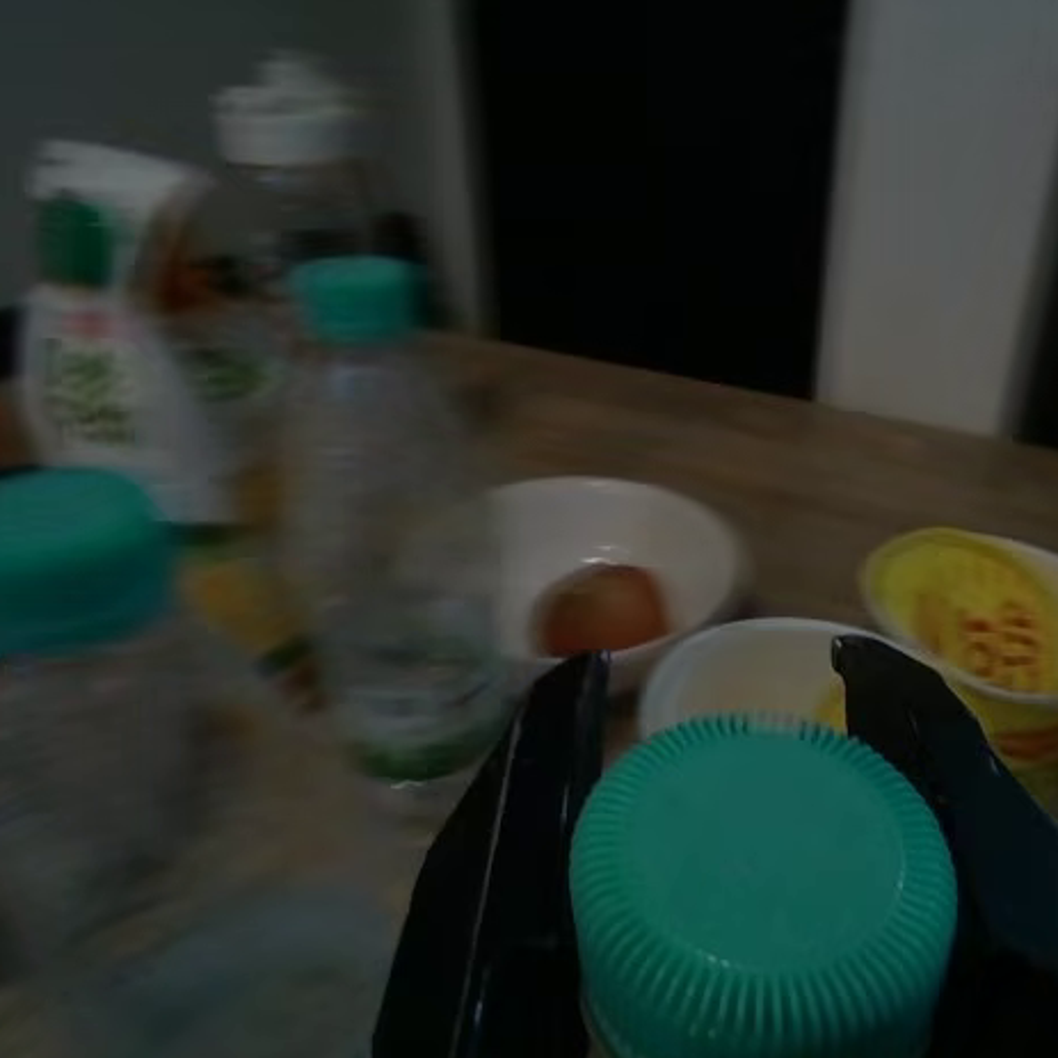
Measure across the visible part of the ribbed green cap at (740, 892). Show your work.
Actual span ≈ 2.7 cm
Edges: (572, 892), (954, 892)
Apparent span = 954 - 572 = 382 px
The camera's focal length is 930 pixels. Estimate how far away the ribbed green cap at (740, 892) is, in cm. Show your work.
Depth = focal length × actual span / apparent span = 930 × 2.7 / 382 = 6.6 cm
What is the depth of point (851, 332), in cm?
71.7
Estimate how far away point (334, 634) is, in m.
0.27
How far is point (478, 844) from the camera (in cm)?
7.1
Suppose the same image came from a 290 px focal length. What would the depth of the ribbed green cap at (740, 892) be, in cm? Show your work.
Depth = focal length × actual span / apparent span = 290 × 2.7 / 382 = 2.0 cm
